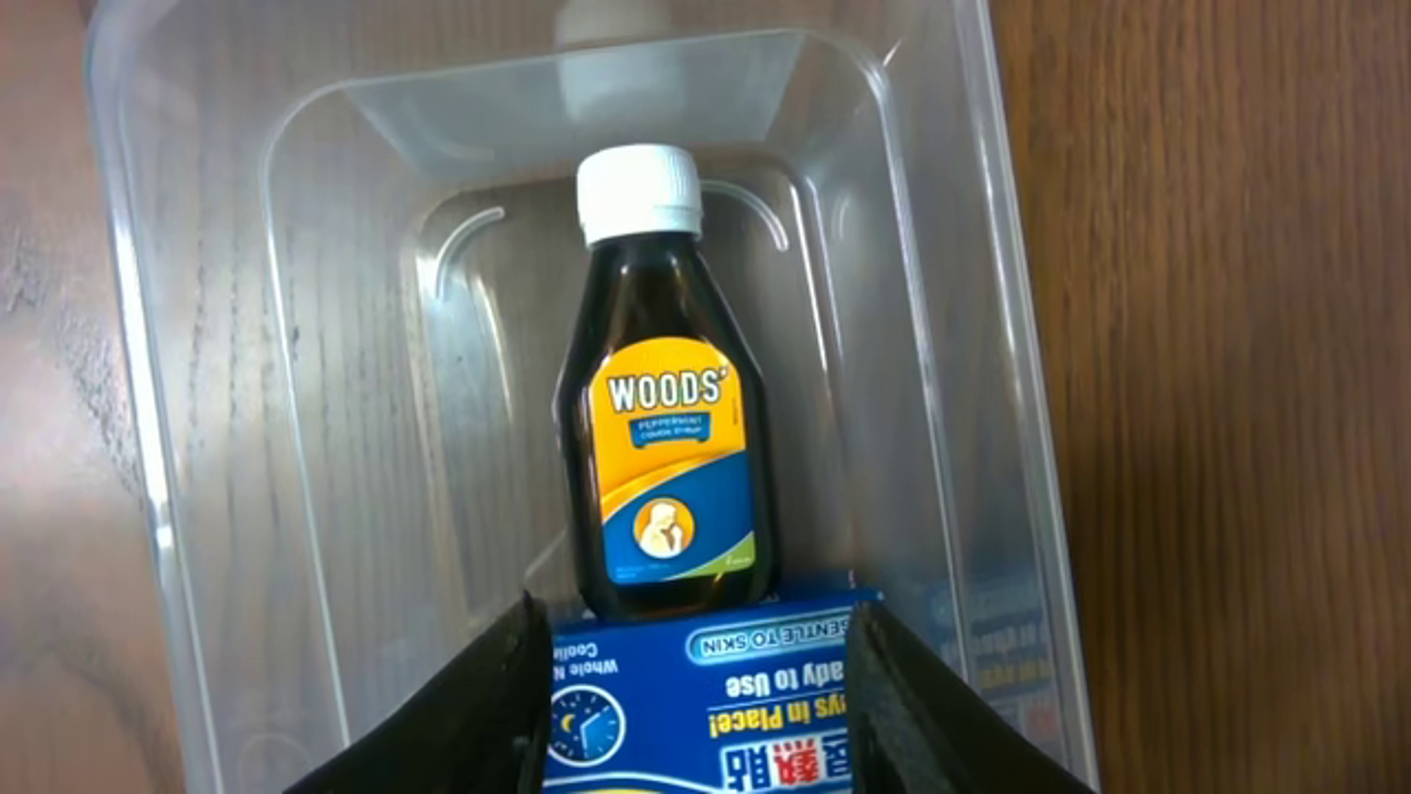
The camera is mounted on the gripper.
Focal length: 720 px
> The bottle width, in mm?
48
> How much length does the bottle have, in mm?
112
> I'm wondering how far the bottle located at (658, 400) is from the white cap located at (640, 186). Use mm.
52
> the depth at the blue box, in mm?
162
> How wide does the white cap located at (640, 186) measure, in mm?
29
